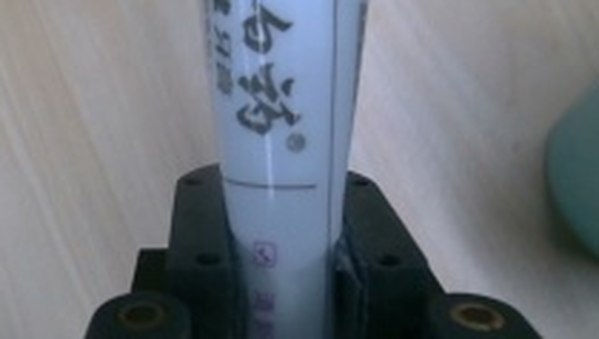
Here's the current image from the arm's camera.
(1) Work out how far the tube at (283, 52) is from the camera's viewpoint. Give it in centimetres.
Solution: Approx. 6.7 centimetres
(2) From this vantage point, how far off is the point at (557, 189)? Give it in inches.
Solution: Approx. 7.7 inches
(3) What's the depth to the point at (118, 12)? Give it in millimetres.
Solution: Approx. 218 millimetres
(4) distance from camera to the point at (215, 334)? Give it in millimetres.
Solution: Approx. 76 millimetres
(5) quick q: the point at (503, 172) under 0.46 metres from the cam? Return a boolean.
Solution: True
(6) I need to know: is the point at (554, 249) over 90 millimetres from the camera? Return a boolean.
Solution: True
